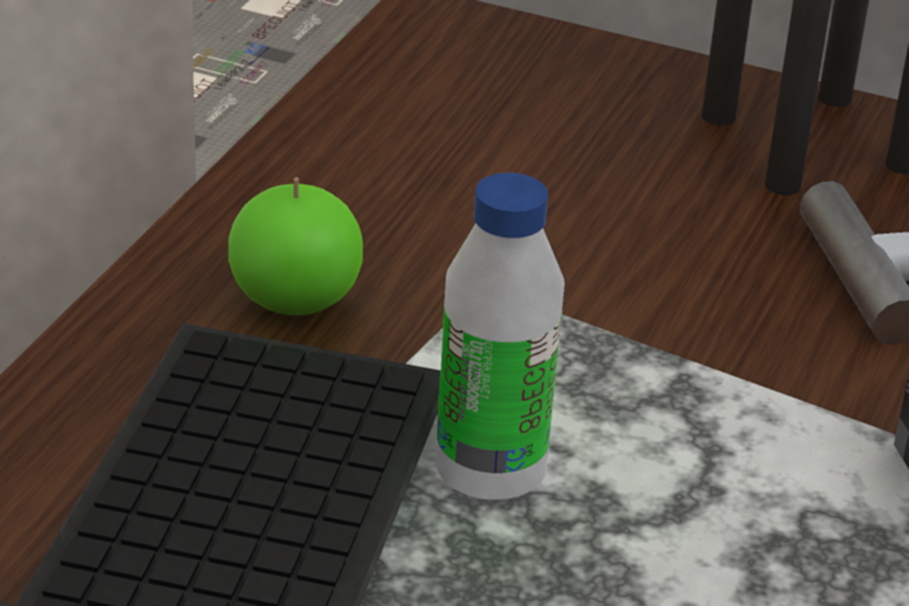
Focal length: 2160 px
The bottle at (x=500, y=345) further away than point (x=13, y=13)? No.
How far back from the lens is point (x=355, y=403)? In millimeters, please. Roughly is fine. Approximately 975 millimetres.
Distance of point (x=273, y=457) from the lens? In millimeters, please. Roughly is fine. Approximately 940 millimetres.
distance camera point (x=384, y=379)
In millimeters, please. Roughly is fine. Approximately 991 millimetres.
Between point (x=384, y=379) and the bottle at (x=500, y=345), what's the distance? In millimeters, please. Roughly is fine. Approximately 103 millimetres.
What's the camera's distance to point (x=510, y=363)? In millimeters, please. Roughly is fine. Approximately 908 millimetres.
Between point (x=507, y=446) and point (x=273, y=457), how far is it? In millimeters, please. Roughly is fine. Approximately 102 millimetres.
